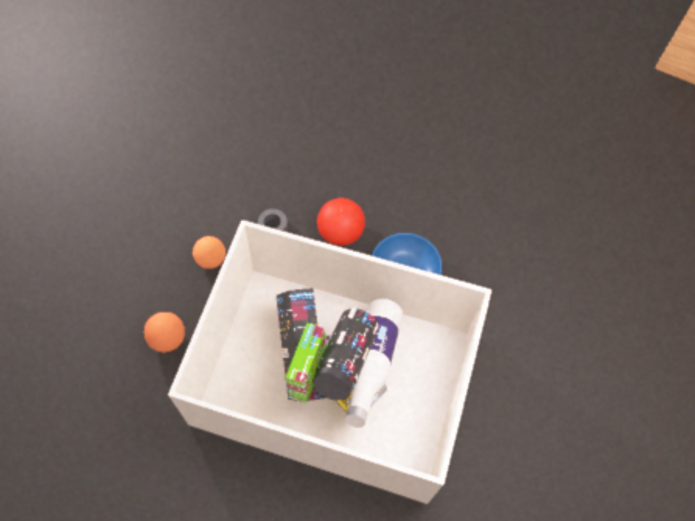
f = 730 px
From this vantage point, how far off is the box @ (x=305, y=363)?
Its depth is about 103 centimetres.
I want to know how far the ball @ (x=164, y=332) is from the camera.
I'd say 118 centimetres.
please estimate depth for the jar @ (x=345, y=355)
Around 105 centimetres.
